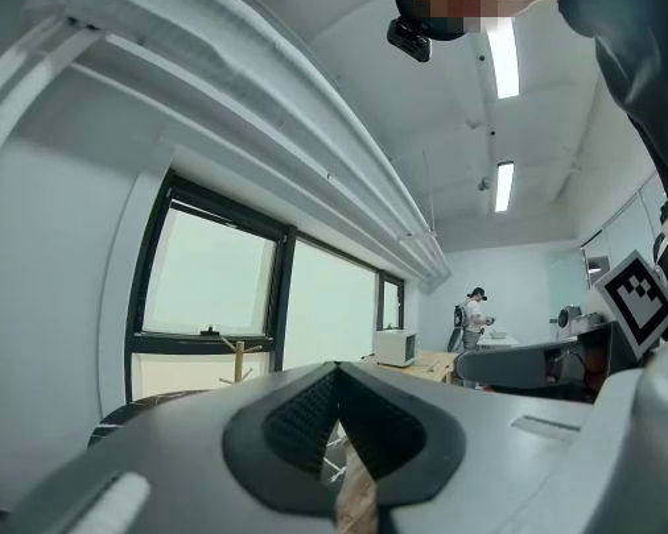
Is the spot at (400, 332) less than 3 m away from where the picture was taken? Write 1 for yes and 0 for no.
1
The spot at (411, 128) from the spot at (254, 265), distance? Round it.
2.4 m
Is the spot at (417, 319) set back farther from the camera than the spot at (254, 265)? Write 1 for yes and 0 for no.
1
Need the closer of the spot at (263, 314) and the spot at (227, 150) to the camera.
The spot at (227, 150)
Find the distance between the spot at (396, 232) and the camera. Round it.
2.0 m
